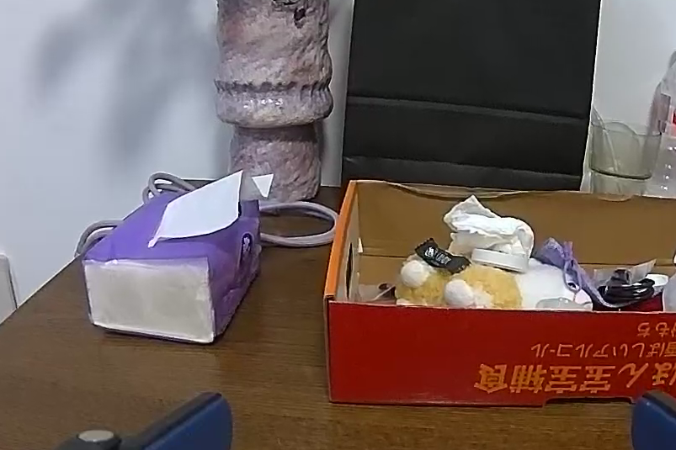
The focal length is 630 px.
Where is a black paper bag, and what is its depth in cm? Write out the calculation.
Pixel: (471, 66)
Edge pixels: (351, 43), (594, 65)
Size in the image = √((594 − 351)² + (65 − 43)²) = 244 px
True size ≈ 24.5 cm
Depth = focal length × true size / size in the image = 630 × 24.5 / 244 = 63.3 cm
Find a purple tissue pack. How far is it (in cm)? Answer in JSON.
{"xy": [182, 290], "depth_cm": 39.4}
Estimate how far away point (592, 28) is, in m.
0.59
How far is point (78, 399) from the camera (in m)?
0.34
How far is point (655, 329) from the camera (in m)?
0.35
